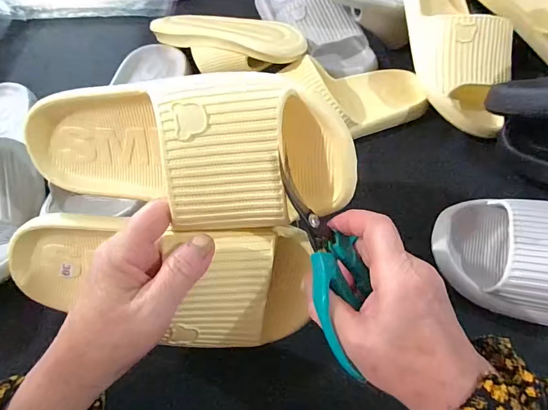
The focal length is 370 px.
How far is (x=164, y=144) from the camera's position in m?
0.221

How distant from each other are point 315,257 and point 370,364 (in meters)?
0.069

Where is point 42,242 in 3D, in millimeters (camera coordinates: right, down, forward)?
(-190, 31, 307)

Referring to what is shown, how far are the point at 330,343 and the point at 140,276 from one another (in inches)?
4.69

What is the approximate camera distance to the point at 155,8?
0.602 meters

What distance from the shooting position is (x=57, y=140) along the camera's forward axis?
0.961ft

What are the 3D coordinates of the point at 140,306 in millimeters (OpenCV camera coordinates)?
(-74, 56, 207)

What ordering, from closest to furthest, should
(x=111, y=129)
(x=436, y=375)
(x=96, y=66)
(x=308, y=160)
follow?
1. (x=436, y=375)
2. (x=308, y=160)
3. (x=111, y=129)
4. (x=96, y=66)

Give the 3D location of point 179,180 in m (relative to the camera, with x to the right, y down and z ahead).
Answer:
(-0.057, -0.015, 0.225)

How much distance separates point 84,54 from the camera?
1.746ft

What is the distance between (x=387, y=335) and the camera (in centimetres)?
21.1

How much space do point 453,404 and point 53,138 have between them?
328mm

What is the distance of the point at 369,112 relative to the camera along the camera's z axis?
439 mm

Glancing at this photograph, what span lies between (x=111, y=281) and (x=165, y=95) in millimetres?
117

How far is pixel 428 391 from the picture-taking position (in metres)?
0.207

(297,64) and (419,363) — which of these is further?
(297,64)

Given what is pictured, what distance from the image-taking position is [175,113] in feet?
0.733

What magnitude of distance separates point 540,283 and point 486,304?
42 mm

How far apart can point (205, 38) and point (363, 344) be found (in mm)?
415

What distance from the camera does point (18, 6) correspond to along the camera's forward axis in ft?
1.932

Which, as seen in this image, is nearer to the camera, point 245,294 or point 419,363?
point 419,363

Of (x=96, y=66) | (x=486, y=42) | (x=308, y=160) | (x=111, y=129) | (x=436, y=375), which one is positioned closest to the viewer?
(x=436, y=375)

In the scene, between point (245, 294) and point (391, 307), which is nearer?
point (391, 307)
